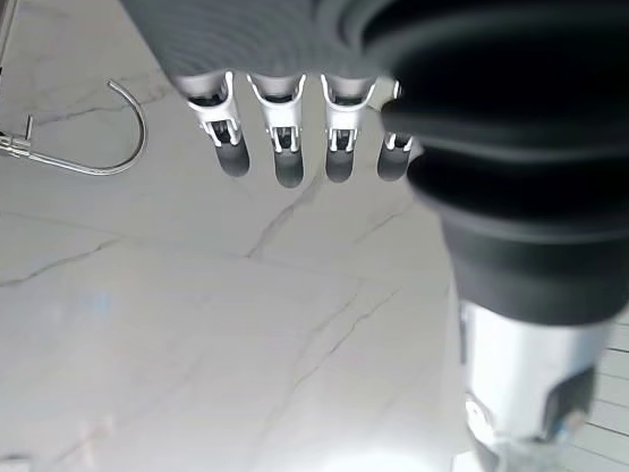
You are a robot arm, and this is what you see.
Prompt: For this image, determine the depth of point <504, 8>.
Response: 0.044 meters

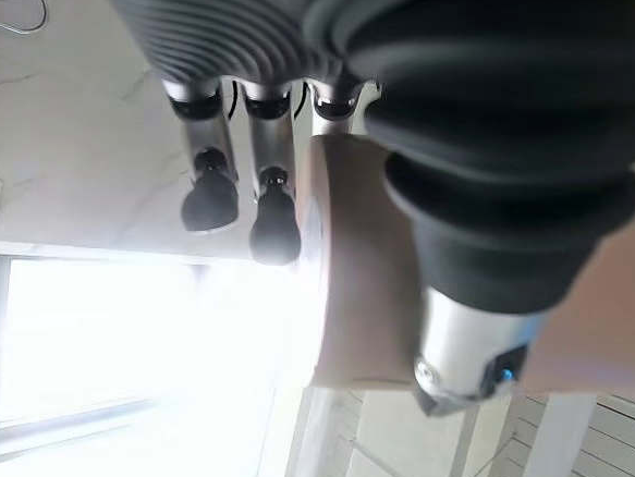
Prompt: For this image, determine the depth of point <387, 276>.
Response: 0.088 meters

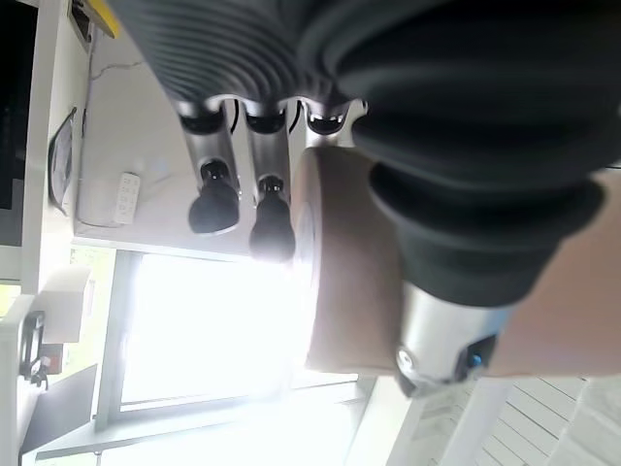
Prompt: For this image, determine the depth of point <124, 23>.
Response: 0.067 meters

